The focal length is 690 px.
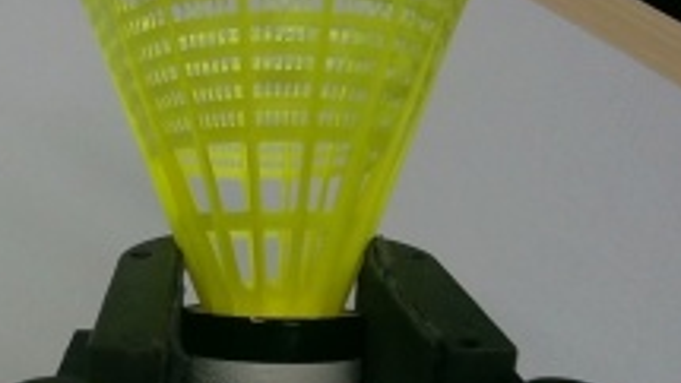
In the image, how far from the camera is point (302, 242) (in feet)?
0.269

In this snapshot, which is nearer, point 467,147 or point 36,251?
point 36,251

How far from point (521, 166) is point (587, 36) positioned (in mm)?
99

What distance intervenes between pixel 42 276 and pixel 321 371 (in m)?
0.161

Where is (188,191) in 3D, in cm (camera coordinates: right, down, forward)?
(-1.9, 0.0, 8.3)

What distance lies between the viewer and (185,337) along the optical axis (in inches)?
3.36

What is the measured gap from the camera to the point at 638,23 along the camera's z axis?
1.452 feet

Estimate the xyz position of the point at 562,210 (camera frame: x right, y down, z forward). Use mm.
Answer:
(91, 9, 311)

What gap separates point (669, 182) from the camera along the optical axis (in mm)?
342

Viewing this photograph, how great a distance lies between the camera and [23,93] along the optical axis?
0.250 m

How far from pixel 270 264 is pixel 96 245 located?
0.162 metres

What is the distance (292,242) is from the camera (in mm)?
82

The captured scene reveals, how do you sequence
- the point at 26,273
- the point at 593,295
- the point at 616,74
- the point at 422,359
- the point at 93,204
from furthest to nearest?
1. the point at 616,74
2. the point at 593,295
3. the point at 93,204
4. the point at 26,273
5. the point at 422,359

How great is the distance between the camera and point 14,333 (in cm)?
20.1

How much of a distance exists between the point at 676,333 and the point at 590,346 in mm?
41

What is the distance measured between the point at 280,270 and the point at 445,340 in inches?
0.83

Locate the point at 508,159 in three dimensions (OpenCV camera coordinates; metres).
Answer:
(0.070, -0.013, 0.316)

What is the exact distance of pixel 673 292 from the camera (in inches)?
12.06

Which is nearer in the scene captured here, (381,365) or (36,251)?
(381,365)

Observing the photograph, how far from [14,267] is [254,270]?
162mm

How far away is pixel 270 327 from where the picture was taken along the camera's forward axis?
0.081 meters

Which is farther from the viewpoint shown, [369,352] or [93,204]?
[93,204]

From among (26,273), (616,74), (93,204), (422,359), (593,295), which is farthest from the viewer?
(616,74)
